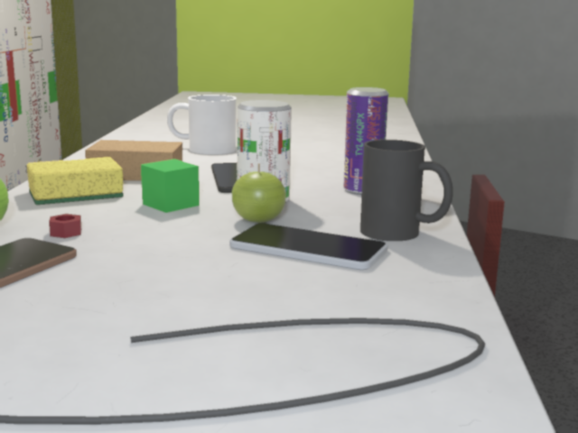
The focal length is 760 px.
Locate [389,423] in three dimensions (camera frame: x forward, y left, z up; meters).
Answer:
(0.463, -0.062, -0.127)

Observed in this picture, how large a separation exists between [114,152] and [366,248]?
1.413ft

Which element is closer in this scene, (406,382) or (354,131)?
(406,382)

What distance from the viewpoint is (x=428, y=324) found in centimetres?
59.4

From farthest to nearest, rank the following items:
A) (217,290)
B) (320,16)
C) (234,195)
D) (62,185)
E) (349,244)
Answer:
(320,16) > (62,185) > (234,195) > (349,244) > (217,290)

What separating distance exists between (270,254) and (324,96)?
3.979ft

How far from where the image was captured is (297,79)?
191.6 cm

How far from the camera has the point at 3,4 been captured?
5.487ft

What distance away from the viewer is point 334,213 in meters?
0.901

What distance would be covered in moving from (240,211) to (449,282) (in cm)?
25.9

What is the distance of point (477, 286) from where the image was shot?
0.683m

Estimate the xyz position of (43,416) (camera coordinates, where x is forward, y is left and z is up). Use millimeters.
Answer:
(454, 147, -120)

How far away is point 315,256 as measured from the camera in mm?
732

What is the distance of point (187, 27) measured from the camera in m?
1.902

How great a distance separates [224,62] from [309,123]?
0.497 metres

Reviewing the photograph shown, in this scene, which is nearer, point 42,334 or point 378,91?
point 42,334

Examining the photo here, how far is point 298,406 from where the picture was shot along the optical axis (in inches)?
18.83
